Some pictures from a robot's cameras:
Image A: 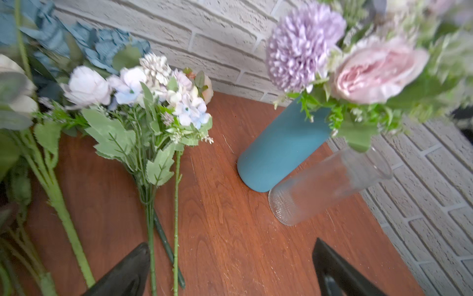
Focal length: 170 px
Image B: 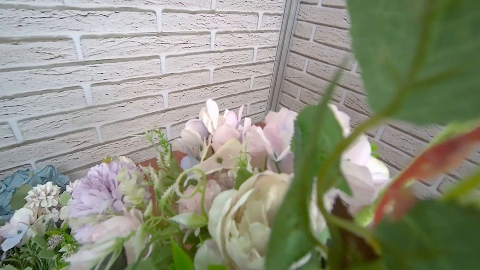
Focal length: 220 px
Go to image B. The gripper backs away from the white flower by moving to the right.
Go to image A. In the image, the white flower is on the left.
